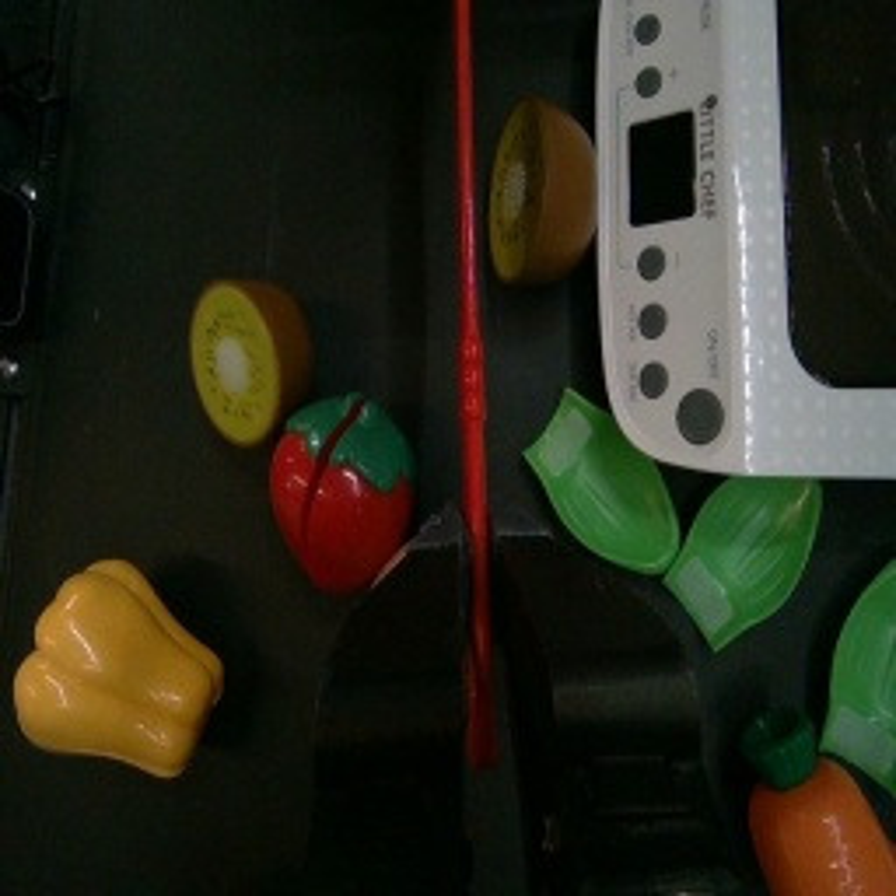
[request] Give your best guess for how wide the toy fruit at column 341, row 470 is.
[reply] The toy fruit at column 341, row 470: about 4.5 cm.
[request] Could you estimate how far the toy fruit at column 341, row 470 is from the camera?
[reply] About 17.3 cm.
